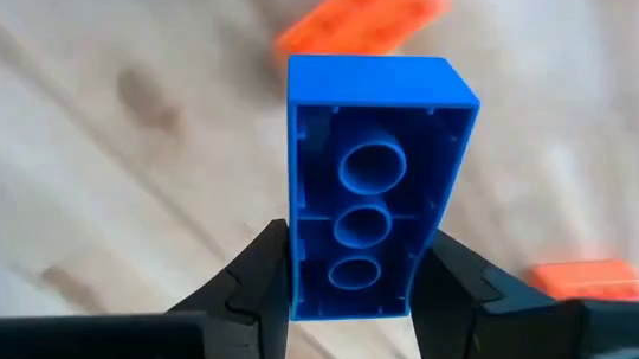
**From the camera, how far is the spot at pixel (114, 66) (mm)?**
166 mm

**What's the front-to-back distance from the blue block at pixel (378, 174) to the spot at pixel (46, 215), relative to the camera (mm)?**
114 mm

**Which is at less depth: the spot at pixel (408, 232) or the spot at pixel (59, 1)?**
the spot at pixel (408, 232)

